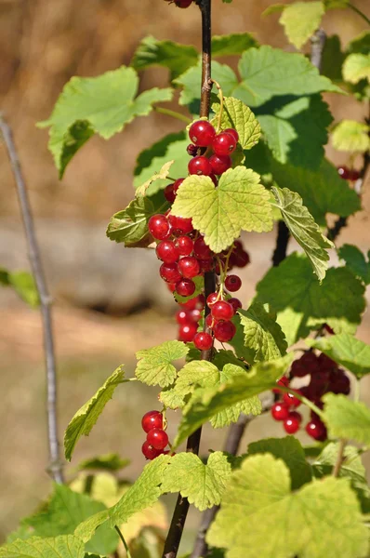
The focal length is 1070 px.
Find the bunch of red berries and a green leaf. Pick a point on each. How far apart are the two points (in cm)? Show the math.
Bunch of red berries: at (311, 391), depth ≈ 41.0 cm
Green leaf: at (97, 111), depth ≈ 45.6 cm
Gap in the image plane ≈ 14.3 cm
Depth gap = 45.6 − 41.0 = 4.6 cm
Total distance = √(gap in the image plane² + depth gap²) = √(14.3² + 4.6²) = 15.0 cm
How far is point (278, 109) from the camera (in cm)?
42.9
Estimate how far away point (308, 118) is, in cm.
42.9
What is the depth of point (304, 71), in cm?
42.9
